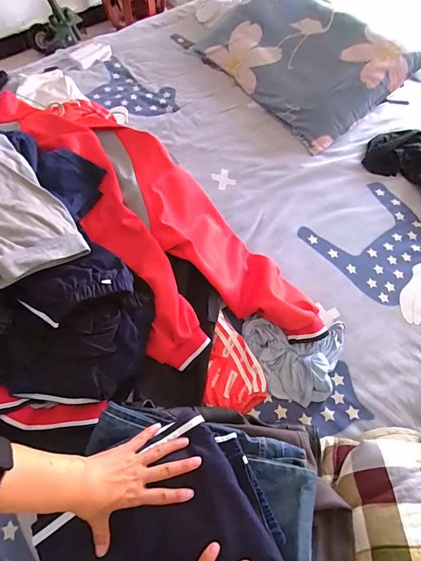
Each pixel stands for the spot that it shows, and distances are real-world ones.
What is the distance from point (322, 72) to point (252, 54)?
25.6 centimetres

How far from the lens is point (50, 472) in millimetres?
326

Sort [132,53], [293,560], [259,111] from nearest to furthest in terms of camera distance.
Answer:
[293,560]
[259,111]
[132,53]

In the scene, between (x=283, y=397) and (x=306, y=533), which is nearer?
(x=306, y=533)

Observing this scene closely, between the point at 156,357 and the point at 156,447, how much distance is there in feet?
0.71

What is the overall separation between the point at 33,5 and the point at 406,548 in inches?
106.75

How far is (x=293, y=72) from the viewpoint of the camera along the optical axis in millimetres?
1069

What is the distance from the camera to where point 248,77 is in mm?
1126

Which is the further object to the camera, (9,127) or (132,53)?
(132,53)

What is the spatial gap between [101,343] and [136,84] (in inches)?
36.90

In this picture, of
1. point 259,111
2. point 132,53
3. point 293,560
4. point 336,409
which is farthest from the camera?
point 132,53

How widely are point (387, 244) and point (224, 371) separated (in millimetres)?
541

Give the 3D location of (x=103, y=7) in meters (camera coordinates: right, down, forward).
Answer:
(-0.610, -1.560, 2.095)

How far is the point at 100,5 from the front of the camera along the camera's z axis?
2.10m

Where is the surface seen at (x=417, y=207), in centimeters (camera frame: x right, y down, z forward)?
(56.8, -19.5, 91.2)

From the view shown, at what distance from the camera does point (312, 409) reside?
63.8 centimetres

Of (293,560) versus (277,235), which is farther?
(277,235)

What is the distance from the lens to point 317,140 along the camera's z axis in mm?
1013

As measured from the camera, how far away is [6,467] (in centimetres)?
28.3

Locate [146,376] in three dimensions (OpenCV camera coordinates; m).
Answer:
(-0.125, 0.192, 0.643)

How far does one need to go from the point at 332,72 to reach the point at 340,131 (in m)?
0.17

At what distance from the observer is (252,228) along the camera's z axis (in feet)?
2.87

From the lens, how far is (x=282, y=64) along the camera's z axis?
3.565 ft
